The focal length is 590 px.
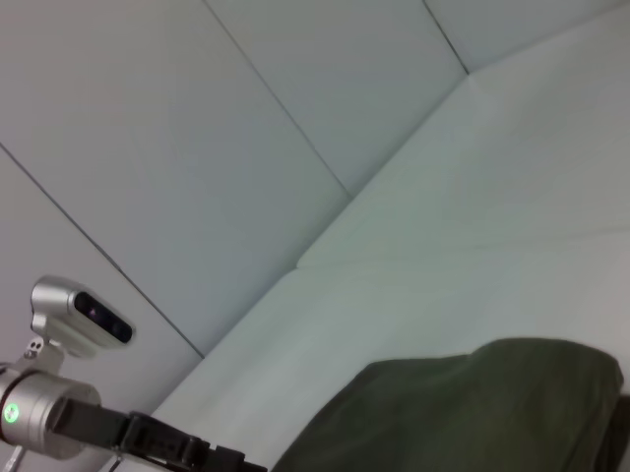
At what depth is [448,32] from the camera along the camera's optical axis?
122.5 centimetres

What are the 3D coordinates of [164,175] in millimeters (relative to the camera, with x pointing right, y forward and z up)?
(-239, 916, 96)

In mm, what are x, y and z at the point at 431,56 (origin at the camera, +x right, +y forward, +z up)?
(226, 1226, 372)

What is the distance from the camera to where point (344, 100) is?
1113 millimetres

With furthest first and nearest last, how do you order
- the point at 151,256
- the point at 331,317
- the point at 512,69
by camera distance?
1. the point at 512,69
2. the point at 151,256
3. the point at 331,317

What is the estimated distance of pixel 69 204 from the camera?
0.83 m

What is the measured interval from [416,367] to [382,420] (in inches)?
2.29

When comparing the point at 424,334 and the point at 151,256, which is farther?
the point at 151,256

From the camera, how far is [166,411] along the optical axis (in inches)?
32.56

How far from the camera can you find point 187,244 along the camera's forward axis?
0.92 meters

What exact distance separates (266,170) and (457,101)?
15.98 inches

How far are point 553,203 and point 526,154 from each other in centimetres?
15.6

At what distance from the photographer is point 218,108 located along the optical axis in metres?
0.98

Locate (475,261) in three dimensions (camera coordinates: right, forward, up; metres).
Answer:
(0.156, 0.601, -0.023)

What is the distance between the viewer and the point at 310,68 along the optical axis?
1.08m

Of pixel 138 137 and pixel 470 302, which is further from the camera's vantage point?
pixel 138 137

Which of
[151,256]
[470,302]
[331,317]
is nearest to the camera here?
[470,302]

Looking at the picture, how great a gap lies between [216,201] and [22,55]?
334mm

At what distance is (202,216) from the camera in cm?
94.1

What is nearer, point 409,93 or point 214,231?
point 214,231

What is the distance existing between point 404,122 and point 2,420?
918 mm

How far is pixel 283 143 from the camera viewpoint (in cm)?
103.9

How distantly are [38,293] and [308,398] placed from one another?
0.27 m
